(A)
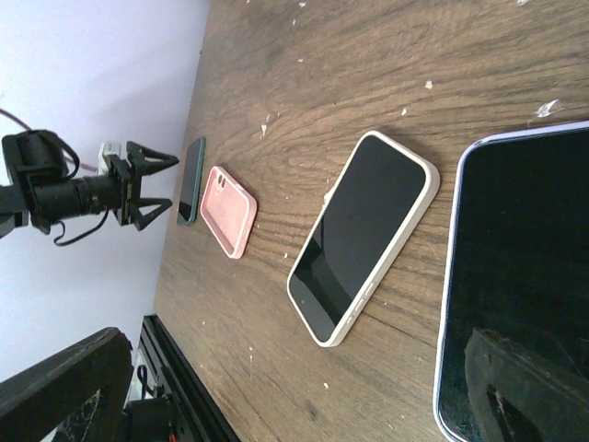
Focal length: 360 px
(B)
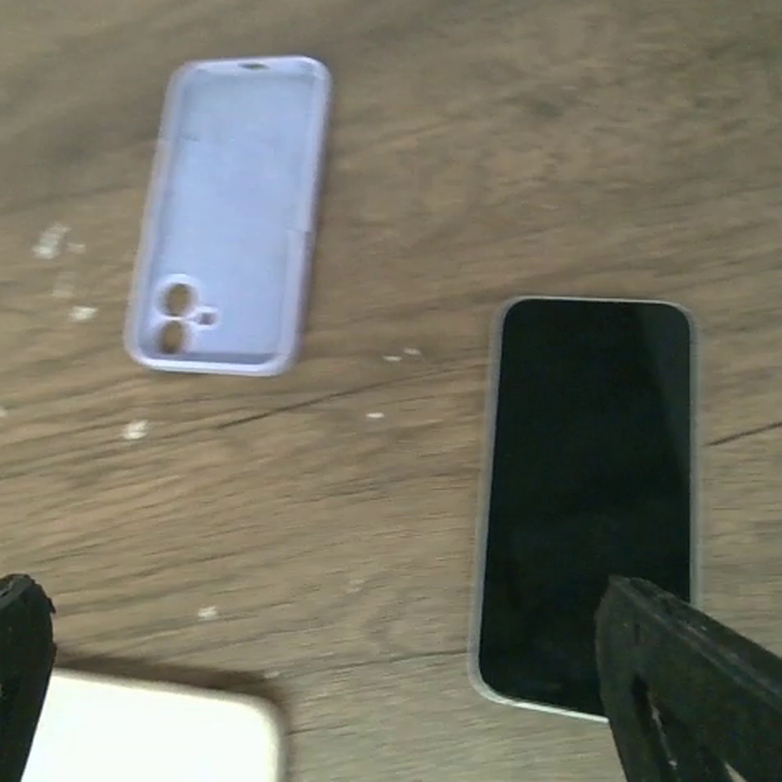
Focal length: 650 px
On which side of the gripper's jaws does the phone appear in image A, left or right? right
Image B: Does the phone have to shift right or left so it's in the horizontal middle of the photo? left
